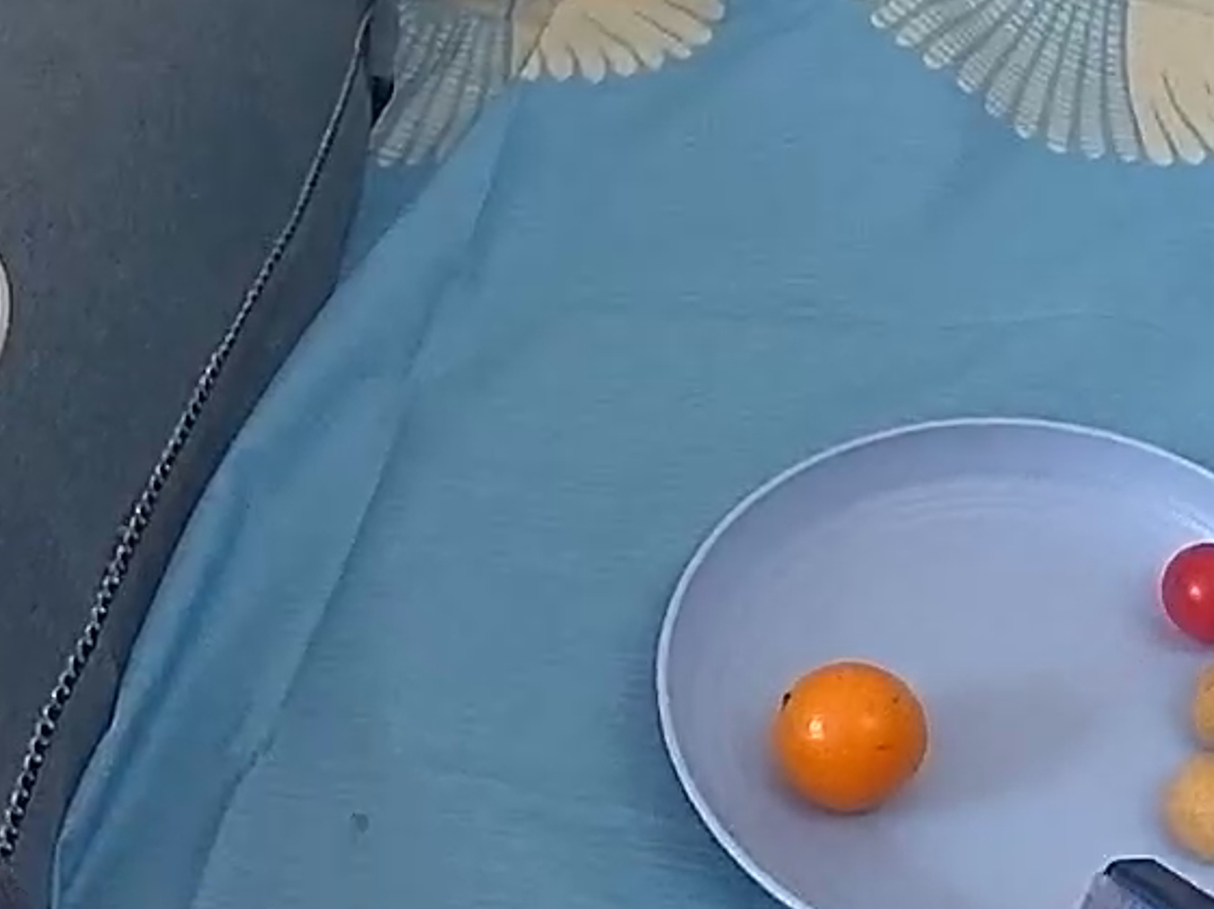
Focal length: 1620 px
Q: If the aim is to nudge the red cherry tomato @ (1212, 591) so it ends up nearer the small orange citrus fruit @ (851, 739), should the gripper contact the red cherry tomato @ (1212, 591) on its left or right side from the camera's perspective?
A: right
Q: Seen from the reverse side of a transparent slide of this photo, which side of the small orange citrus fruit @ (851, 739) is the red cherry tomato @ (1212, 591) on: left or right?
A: left
